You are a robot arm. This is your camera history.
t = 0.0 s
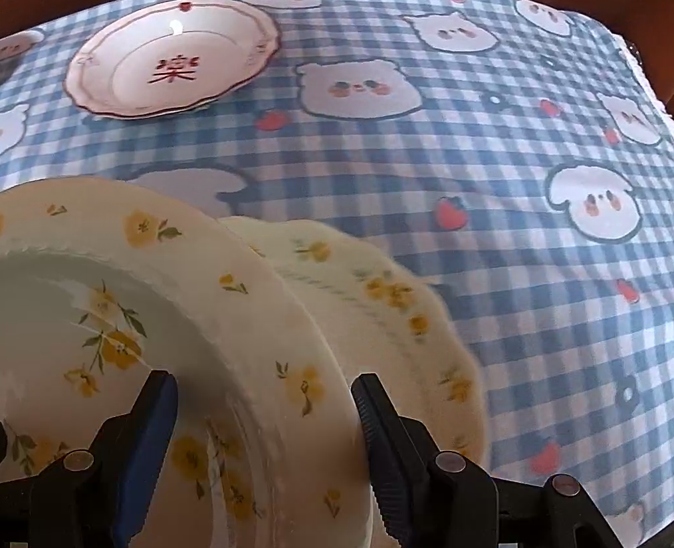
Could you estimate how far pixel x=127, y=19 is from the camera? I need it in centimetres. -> 28.7 cm
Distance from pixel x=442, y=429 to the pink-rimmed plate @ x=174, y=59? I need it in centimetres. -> 33.6 cm
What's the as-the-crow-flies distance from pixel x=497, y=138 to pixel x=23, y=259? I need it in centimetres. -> 31.9 cm
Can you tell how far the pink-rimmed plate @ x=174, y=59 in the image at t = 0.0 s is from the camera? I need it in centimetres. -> 29.5 cm
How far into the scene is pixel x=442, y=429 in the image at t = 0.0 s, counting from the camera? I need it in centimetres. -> 17.7 cm
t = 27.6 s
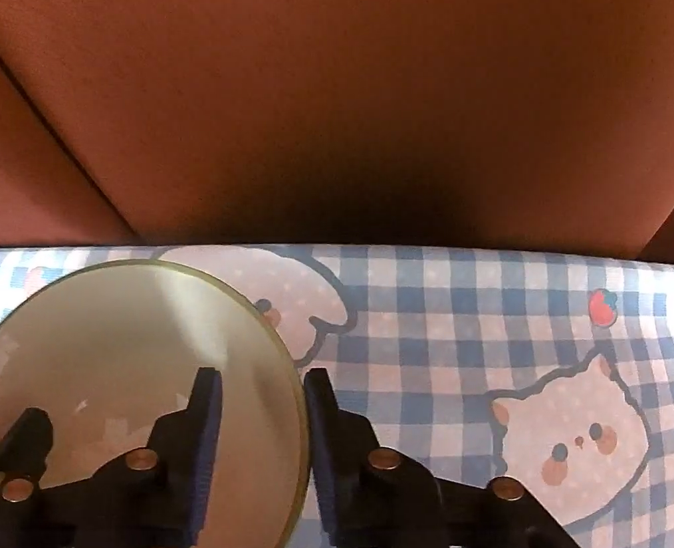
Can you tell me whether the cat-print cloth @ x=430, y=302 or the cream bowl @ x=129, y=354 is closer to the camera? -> the cream bowl
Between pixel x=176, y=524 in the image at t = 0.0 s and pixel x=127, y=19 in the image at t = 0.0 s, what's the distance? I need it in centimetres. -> 39.1 cm
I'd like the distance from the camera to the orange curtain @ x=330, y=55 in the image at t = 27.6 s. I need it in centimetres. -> 12.6 cm
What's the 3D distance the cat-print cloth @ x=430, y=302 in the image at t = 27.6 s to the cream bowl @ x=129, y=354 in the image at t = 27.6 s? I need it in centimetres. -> 14.2 cm
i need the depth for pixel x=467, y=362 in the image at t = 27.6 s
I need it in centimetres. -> 18.7 cm
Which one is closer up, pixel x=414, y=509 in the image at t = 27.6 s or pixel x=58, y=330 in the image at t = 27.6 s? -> pixel x=414, y=509 in the image at t = 27.6 s
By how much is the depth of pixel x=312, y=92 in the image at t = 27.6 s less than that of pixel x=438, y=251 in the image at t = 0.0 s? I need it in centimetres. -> 10.4 cm
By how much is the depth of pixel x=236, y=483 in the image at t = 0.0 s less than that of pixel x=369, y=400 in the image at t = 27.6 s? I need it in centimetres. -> 7.5 cm
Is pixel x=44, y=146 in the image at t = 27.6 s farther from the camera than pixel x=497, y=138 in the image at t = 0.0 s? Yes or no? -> no
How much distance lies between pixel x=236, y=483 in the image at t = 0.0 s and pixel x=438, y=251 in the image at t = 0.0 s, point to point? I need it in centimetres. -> 18.3 cm
